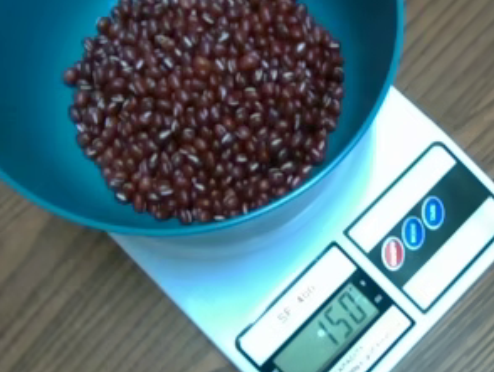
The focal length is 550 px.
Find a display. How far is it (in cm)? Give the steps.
Pixel: (346, 315)
Opposite edges: (310, 320), (340, 351)
Apparent span = sqrt((340 - 310)^2 + (351 - 320)^2) = 43 px
Real span ≈ 2.1 cm
Depth = focal length * real span / apparent span = 550 * 2.1 / 43 = 26.9 cm
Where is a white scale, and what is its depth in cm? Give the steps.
Pixel: (320, 285)
Opposite edges: (213, 343), (432, 124)
Apparent span = sqrt((432 - 213)^2 + (343 - 124)^2) = 310 px
Real span ≈ 15.1 cm
Depth = focal length * real span / apparent span = 550 * 15.1 / 310 = 26.8 cm
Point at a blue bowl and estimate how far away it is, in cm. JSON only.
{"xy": [17, 10], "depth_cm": 22.5}
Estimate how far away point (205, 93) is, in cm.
23.5
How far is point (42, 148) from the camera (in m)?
0.226
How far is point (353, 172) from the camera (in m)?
0.266
